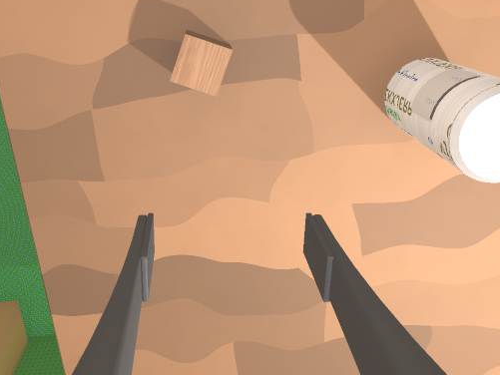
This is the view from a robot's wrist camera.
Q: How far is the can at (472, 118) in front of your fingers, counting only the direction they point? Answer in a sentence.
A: I'd say 18.2 centimetres.
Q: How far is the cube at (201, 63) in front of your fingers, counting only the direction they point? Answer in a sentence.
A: I'd say 26.8 centimetres.
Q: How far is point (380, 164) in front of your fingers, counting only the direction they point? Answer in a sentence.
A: I'd say 30.3 centimetres.
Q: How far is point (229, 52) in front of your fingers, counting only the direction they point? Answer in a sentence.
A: I'd say 26.8 centimetres.
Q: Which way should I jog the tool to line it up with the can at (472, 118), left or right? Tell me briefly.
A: Right for the can at (472, 118).
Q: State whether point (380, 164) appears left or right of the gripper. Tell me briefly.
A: Easy: right.
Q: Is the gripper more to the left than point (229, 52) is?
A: Yes.
